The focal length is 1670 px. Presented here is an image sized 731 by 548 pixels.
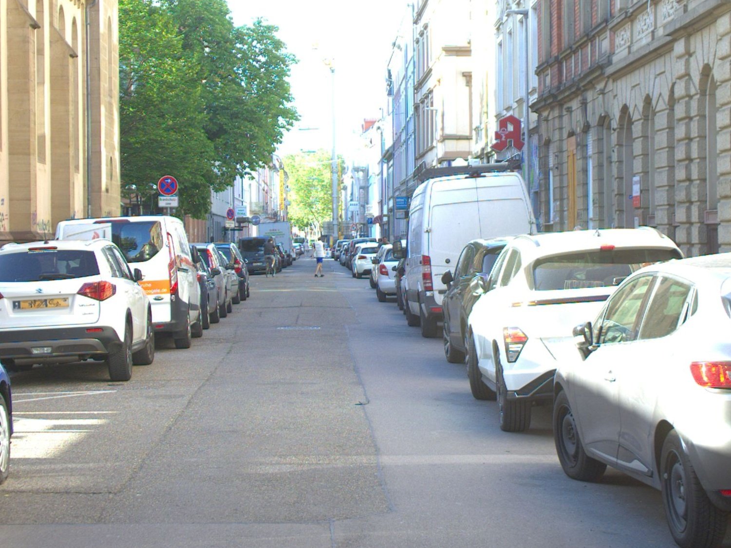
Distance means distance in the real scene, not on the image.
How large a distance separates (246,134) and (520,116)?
19.2 meters

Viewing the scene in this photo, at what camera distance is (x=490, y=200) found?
26.7 meters

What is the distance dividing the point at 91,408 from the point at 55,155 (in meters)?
27.1

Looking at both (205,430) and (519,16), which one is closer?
(205,430)

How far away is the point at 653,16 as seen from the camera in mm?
28893

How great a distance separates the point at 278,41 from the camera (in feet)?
225

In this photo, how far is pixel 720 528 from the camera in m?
8.04

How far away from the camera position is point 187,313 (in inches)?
938

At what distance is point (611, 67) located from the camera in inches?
1250

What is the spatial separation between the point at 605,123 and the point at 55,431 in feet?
73.8

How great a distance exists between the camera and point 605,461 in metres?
10.5

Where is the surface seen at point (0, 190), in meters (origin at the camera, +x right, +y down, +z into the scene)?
(-7.58, -1.72, 34.50)

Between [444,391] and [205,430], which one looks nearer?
[205,430]

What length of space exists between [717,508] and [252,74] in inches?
2369

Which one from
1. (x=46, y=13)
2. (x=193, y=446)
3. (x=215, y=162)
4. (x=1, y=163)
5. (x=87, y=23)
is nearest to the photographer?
(x=193, y=446)

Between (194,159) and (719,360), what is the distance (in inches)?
1920

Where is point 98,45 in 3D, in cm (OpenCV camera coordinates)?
(-785, -669, 4890)

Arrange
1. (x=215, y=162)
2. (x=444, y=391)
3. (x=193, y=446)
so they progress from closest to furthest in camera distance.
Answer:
(x=193, y=446) → (x=444, y=391) → (x=215, y=162)

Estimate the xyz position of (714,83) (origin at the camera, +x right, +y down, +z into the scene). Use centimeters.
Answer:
(497, -270, 2386)

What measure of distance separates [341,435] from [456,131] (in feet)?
203

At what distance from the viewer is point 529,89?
154 ft

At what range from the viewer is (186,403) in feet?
51.5

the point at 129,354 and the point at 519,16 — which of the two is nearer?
the point at 129,354
